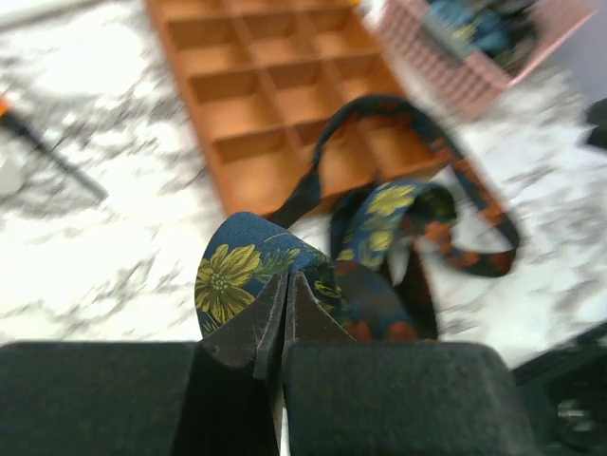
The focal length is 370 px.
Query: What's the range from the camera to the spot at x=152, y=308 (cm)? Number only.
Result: 33.7
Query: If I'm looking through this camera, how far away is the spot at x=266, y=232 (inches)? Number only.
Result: 6.8
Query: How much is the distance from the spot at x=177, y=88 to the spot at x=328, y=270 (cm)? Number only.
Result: 35.7
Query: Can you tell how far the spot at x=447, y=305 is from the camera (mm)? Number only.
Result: 409
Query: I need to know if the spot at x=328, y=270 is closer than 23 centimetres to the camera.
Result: yep
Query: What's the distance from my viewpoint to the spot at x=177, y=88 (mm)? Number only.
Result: 425
